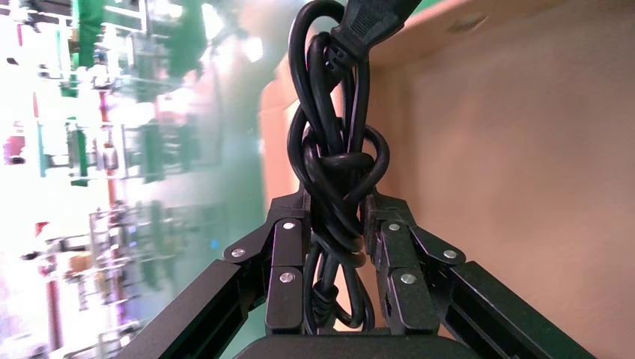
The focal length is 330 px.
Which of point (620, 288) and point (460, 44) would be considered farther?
point (460, 44)

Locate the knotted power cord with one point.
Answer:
(333,165)

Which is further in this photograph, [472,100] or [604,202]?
[472,100]

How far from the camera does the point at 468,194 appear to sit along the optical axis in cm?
24.0

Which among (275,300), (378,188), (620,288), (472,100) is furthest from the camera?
(378,188)

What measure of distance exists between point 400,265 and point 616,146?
0.16 metres

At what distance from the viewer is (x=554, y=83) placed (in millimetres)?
192

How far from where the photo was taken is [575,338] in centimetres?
19.9

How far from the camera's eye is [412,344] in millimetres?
72

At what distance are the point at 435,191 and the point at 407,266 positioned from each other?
17.1cm

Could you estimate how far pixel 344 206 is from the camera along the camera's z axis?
14.0cm

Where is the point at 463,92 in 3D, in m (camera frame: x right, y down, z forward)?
(0.104, -0.066, 0.234)

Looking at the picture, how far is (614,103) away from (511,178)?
6.5 centimetres

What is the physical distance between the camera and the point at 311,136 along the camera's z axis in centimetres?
14.4

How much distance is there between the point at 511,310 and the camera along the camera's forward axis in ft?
0.29

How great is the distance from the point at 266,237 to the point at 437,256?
2.36 inches

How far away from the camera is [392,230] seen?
0.12m

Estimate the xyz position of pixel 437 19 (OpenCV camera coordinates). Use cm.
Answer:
(7.8, -10.7, 21.0)
